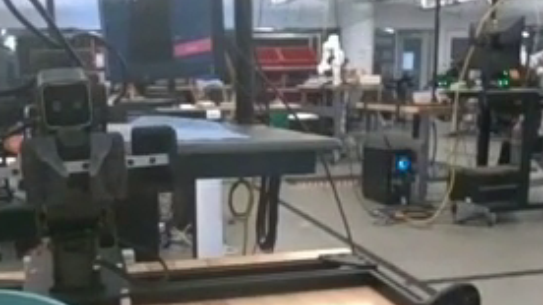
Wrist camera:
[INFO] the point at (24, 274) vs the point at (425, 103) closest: point at (24, 274)
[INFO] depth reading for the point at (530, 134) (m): 4.71
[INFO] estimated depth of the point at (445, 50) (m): 5.73
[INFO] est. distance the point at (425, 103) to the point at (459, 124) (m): 0.45
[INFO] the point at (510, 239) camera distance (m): 4.33
